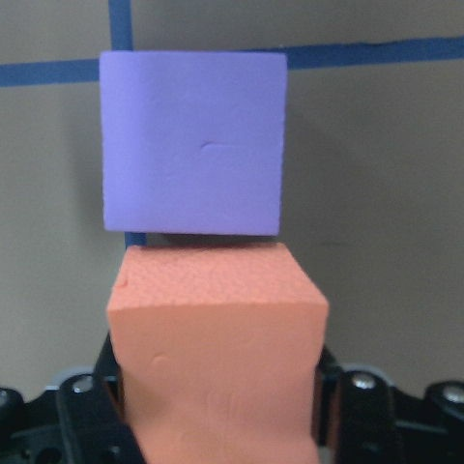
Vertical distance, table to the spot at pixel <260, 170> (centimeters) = 6.3
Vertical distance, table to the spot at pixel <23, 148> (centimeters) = 0.0
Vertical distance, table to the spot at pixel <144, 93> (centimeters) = 6.3
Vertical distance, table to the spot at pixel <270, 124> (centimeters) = 6.3
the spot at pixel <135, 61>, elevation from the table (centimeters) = 6.3
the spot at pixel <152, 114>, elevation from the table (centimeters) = 6.3
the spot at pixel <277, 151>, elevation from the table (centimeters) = 6.3
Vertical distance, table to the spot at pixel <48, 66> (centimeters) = 0.0
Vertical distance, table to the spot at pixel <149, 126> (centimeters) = 6.3
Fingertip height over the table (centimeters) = 6.3
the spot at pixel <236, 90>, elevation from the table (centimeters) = 6.3
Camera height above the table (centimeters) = 21.2
